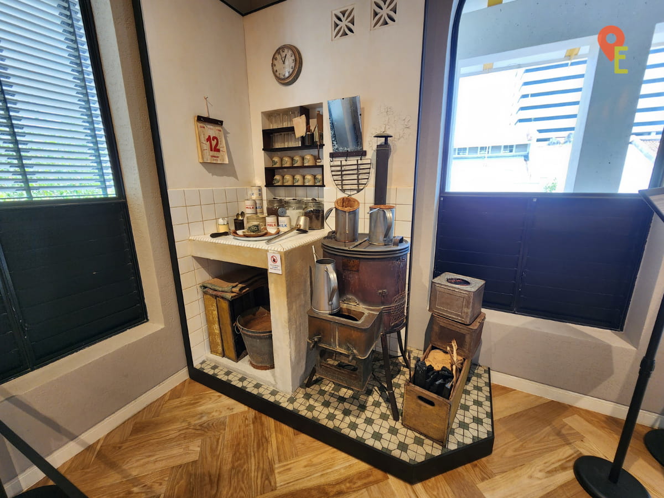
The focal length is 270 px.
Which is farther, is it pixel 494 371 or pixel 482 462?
pixel 494 371

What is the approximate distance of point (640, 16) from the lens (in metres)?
1.49

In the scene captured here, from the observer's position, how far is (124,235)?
5.65 ft

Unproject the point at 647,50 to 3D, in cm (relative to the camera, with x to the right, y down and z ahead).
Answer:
(178, -112, 150)

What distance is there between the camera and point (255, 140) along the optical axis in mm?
2334

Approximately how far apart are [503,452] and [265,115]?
9.43ft

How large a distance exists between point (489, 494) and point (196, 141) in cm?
268

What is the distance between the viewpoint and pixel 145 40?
156 centimetres

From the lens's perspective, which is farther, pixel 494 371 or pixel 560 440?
pixel 494 371

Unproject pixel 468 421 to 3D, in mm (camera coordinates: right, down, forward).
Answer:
(806, 1014, 1569)

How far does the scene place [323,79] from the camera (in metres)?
1.96

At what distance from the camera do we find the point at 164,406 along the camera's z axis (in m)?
1.82

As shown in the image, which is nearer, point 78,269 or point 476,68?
point 78,269

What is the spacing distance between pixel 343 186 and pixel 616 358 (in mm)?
2059

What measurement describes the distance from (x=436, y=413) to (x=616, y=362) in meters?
1.23

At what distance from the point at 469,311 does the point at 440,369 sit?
0.39 m

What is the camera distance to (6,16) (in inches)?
49.0

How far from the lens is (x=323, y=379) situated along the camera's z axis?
1940 millimetres

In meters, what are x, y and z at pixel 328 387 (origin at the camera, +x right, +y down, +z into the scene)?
(-0.02, 0.96, 1.85)

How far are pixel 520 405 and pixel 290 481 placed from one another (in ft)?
5.04

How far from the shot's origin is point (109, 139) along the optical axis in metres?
1.63
